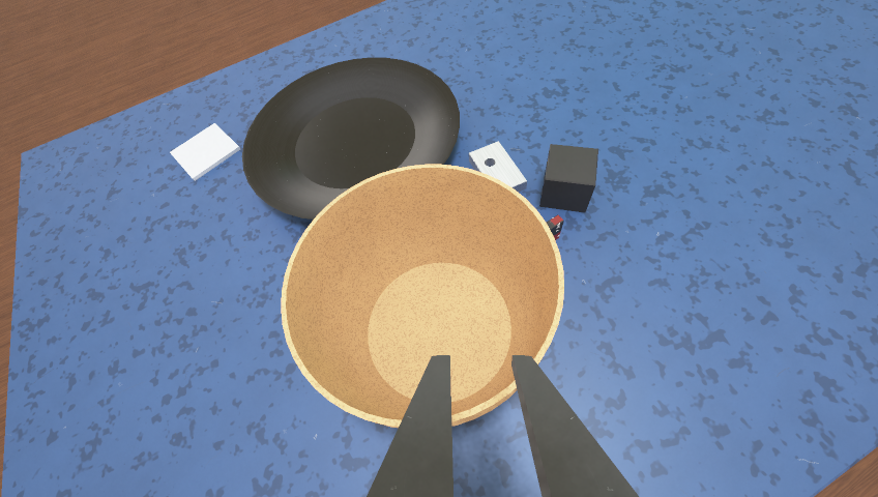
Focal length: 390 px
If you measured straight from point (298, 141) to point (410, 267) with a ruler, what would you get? 9 inches.
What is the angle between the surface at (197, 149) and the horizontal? 0 deg.
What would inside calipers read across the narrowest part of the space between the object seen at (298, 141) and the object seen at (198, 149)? 1 inch.
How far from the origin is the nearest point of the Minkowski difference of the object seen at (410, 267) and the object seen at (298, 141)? 2 inches.
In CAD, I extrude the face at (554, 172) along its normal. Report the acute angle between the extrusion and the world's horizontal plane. 90 deg.
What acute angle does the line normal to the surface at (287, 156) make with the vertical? 17 deg.
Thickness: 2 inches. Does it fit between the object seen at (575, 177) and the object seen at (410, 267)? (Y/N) Y.
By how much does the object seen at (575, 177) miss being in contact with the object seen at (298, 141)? 4 inches.
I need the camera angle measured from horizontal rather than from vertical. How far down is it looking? 60 deg.
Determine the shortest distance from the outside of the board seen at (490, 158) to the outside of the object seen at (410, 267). 3 inches.
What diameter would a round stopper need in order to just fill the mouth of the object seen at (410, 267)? 7 inches.
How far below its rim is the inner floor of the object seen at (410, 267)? 4 inches.
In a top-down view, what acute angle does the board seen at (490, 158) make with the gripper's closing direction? 67 deg.
